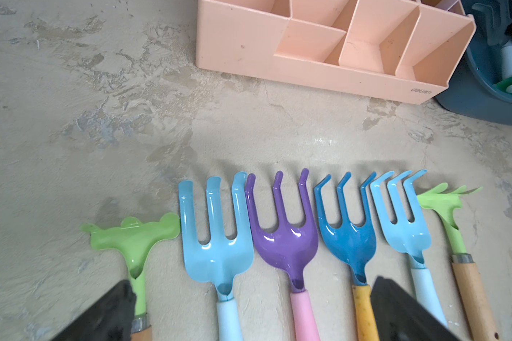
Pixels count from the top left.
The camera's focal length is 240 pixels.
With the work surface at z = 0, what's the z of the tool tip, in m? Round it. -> The drop is 0.14 meters.
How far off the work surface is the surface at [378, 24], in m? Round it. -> It's 0.06 meters up.
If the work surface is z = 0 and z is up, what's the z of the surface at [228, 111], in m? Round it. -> It's 0.00 meters up.
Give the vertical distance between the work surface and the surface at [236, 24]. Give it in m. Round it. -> Its height is 0.08 meters.
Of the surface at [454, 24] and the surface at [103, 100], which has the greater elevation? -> It's the surface at [454, 24].
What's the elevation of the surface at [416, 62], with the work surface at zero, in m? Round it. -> Its height is 0.02 meters.
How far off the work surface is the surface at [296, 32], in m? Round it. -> Its height is 0.06 meters.
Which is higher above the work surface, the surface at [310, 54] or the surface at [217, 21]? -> The surface at [217, 21] is higher.
